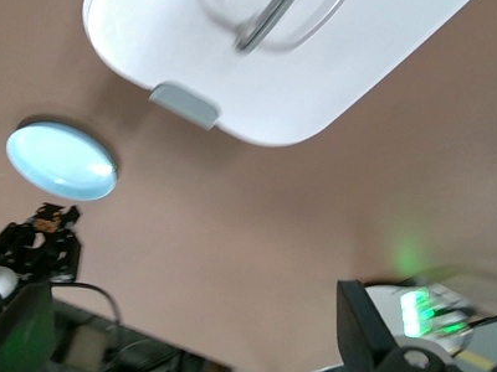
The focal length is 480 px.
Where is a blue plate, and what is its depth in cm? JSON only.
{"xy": [52, 154], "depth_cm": 80.7}
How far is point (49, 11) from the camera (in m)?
0.597
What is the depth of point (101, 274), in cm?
111.3
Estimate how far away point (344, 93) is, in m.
0.407
